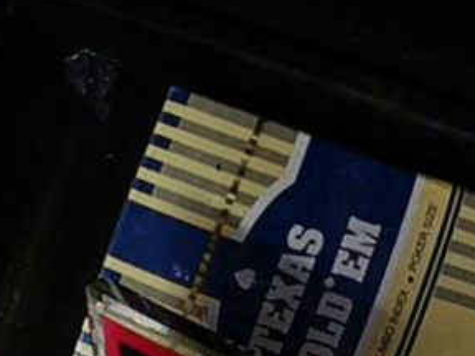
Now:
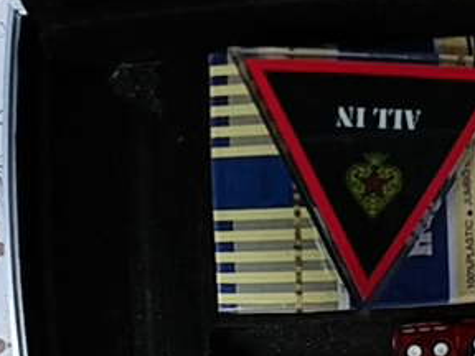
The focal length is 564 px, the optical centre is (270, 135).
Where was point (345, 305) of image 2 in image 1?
out of view
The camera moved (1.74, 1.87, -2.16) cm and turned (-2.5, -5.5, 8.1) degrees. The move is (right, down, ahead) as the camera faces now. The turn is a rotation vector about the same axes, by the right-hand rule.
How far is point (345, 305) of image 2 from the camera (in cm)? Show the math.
In image 1: out of view, so can't triangulate
Depth by eye ≈ 12.9 cm
